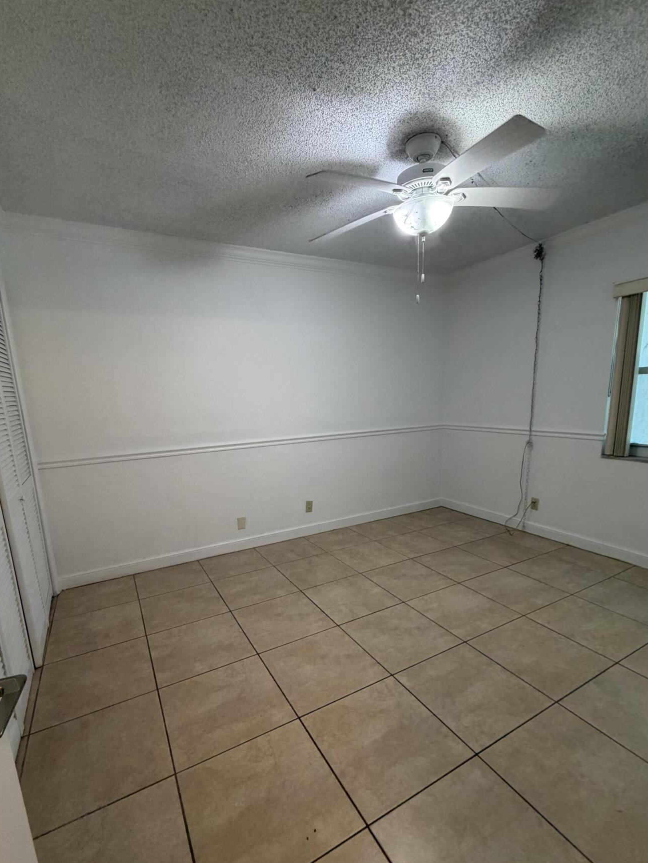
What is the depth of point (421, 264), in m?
1.988
